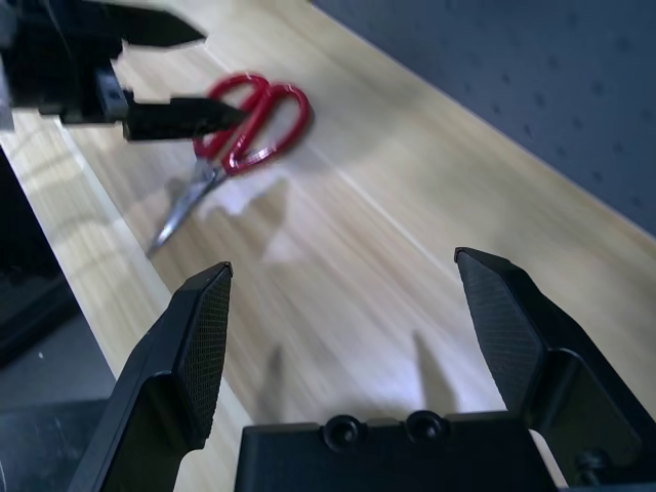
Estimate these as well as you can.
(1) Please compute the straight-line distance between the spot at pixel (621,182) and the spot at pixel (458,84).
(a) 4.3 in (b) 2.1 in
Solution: a
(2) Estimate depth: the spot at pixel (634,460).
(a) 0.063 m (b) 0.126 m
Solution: a
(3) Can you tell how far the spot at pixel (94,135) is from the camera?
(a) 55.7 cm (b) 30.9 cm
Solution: b
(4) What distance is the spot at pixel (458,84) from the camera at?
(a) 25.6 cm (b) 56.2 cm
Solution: a
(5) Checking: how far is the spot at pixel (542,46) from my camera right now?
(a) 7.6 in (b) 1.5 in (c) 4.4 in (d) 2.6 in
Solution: a
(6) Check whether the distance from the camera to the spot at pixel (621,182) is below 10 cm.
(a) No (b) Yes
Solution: a
